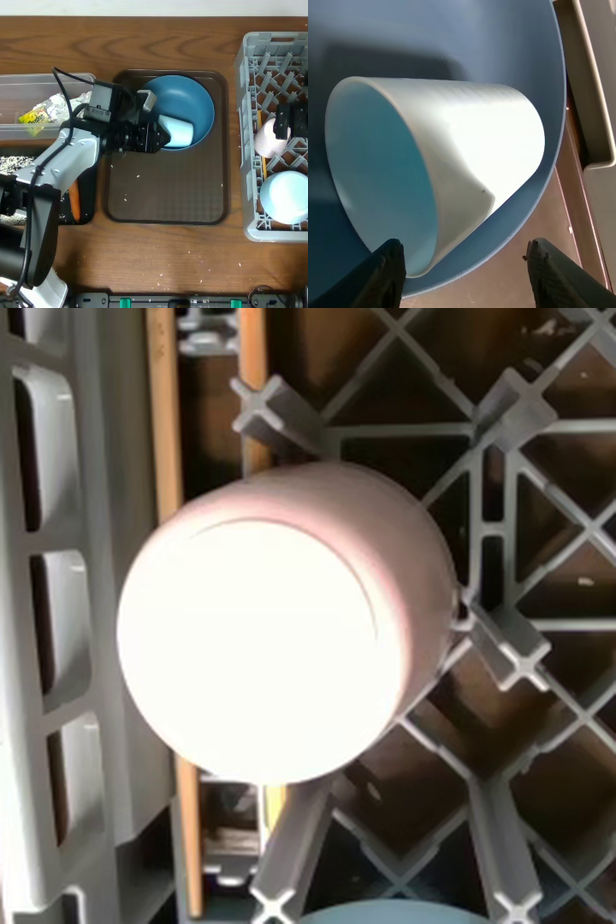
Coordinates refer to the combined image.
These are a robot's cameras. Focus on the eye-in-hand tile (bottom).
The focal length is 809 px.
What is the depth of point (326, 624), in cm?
14.6
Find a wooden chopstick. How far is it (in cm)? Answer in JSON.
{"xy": [249, 341], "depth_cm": 21.9}
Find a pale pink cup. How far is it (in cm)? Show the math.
Location: (279, 619)
Opposite edges: (223, 489), (356, 755)
Apparent span = sqrt((356 - 223)**2 + (755 - 489)**2) = 297 px
Physical span ~ 5.5 cm
Distance from the camera = focal length * physical span / apparent span = 809 * 5.5 / 297 = 15.0 cm
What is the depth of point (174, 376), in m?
0.223
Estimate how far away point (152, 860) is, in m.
0.252
